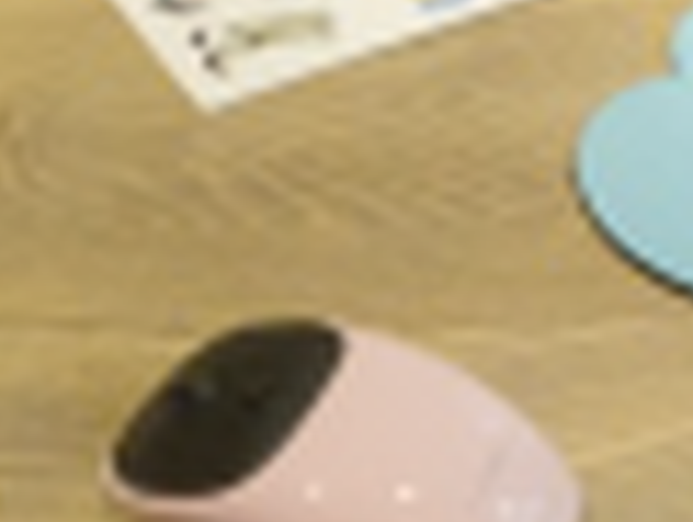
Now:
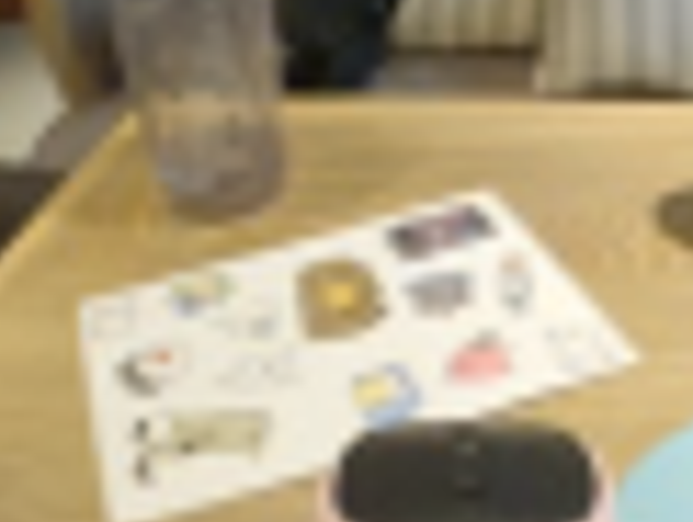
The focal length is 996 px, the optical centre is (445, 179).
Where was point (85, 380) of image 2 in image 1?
[120, 13]
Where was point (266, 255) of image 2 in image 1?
out of view
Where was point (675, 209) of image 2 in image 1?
out of view
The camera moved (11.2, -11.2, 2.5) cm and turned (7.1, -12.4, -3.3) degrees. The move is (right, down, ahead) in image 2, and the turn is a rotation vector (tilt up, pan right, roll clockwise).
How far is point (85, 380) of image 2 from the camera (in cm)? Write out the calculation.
Same point in image 1: (120, 13)
Lens distortion: too large to triangulate
Depth ≈ 41.1 cm
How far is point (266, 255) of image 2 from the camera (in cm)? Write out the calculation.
Same point in image 1: out of view, so can't triangulate
Depth ≈ 48.4 cm
